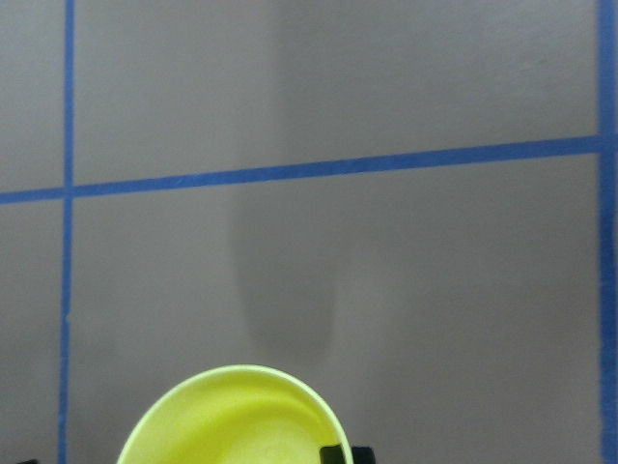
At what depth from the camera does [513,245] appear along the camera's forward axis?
26.9 cm

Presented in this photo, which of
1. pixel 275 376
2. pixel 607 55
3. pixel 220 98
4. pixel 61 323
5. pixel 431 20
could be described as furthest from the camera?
pixel 61 323

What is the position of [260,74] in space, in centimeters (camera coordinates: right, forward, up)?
(-3.6, 32.6, 11.4)

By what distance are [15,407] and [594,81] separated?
504 millimetres

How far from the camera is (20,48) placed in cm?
40.3

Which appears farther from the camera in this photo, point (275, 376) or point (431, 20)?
point (431, 20)

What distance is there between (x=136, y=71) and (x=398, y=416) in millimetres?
326

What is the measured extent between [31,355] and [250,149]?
0.871ft

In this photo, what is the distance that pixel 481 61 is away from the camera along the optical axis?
27.9 centimetres

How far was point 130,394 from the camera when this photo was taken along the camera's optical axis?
1.151ft

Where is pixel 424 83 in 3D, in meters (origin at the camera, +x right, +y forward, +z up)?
(0.075, 0.289, 0.095)

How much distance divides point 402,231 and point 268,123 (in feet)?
0.41

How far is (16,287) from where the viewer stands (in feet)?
1.29

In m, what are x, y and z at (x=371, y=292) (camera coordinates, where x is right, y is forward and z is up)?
(0.041, 0.295, -0.041)

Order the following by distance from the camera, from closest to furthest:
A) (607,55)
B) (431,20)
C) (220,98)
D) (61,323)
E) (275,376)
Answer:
(275,376), (607,55), (431,20), (220,98), (61,323)

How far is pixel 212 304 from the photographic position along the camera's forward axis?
331mm

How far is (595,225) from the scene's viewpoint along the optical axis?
0.26 metres

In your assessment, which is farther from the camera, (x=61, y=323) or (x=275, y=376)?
(x=61, y=323)

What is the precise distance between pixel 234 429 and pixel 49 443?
10.74 inches

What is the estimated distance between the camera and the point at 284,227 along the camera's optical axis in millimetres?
316

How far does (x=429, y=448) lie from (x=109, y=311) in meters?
0.26

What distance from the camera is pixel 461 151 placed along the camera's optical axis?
28.0 cm

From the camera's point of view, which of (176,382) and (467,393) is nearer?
(467,393)
